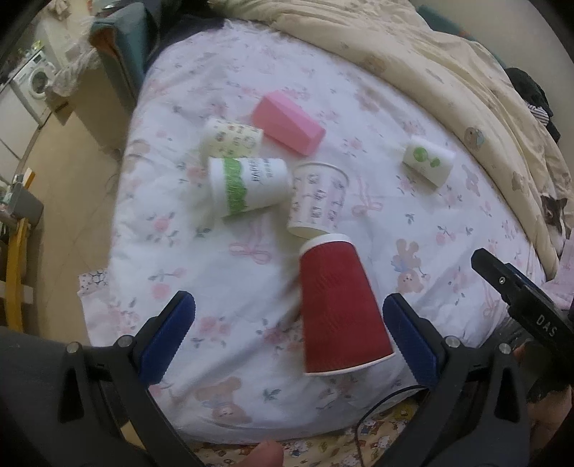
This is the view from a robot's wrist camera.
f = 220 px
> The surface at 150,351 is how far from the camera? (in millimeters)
63 millimeters.
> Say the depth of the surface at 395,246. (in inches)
11 inches.
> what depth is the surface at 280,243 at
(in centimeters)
26 centimeters.
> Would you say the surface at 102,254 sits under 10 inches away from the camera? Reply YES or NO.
NO.
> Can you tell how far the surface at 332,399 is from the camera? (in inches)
7 inches.
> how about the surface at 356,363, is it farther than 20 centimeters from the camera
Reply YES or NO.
NO.
